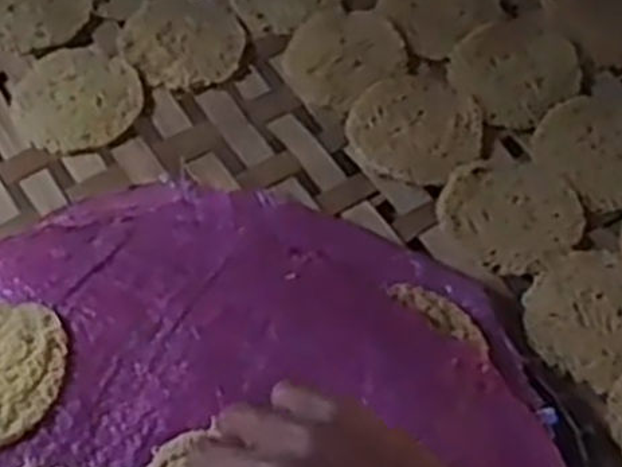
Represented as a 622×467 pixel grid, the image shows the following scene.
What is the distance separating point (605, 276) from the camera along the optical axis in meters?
0.579

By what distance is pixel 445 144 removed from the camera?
62.7cm

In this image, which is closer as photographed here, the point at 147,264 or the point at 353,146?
the point at 147,264

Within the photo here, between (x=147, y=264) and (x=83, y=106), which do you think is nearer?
(x=147, y=264)

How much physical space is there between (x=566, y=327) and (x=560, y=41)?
0.202m

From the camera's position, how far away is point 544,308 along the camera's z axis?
56.8cm

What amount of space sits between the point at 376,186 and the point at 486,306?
10.8 centimetres

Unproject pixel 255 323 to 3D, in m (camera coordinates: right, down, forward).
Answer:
(-0.028, 0.046, 0.527)

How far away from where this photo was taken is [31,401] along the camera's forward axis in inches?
19.69

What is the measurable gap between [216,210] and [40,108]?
0.144m

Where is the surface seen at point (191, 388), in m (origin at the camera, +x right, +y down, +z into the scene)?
(-0.059, 0.076, 0.507)

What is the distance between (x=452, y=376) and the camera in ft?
1.713

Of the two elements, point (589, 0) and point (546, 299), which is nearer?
point (546, 299)

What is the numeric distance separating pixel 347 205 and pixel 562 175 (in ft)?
0.418

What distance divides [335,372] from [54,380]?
0.454 ft

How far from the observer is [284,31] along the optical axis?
687mm

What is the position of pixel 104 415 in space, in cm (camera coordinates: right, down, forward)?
(-10.1, 8.8, 50.1)

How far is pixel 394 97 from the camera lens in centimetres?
64.8

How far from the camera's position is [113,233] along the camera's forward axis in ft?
1.877

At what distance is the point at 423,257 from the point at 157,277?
148 millimetres

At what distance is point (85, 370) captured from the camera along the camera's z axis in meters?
0.512
